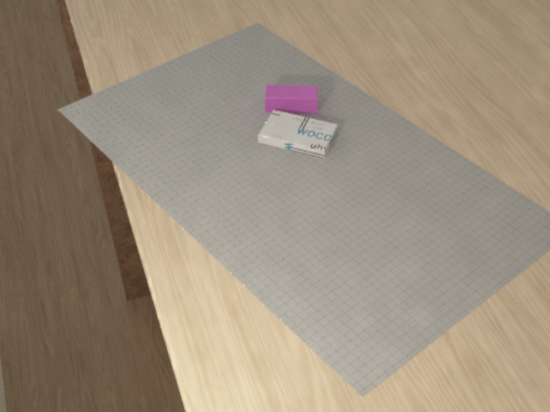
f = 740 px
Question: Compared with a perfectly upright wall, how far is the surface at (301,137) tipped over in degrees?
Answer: 90

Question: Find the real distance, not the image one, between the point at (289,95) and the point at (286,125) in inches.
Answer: 1.7

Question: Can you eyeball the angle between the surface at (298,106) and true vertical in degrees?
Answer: 0

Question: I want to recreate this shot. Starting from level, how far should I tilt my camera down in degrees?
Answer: 44

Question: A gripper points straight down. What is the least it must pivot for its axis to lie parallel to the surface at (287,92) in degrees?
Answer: 89

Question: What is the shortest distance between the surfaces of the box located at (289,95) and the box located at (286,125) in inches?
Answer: 0.3

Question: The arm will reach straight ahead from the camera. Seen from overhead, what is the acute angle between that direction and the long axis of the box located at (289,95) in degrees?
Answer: 88

